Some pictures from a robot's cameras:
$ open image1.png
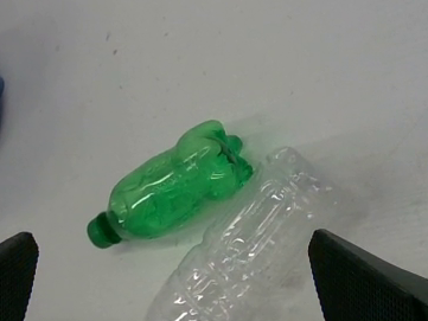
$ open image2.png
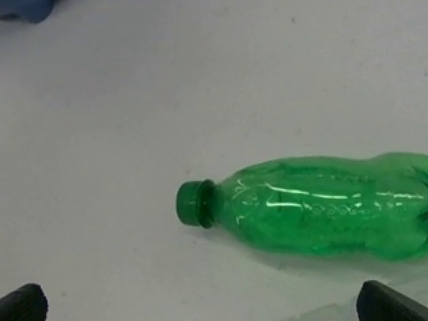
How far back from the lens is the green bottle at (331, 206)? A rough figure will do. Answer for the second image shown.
~29 centimetres
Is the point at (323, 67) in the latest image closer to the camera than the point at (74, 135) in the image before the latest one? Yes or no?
yes
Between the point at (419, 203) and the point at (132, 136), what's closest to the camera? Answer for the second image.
the point at (419, 203)
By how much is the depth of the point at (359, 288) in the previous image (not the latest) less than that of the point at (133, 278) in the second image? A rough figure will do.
27 centimetres
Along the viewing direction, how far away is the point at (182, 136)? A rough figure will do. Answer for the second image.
~41 centimetres
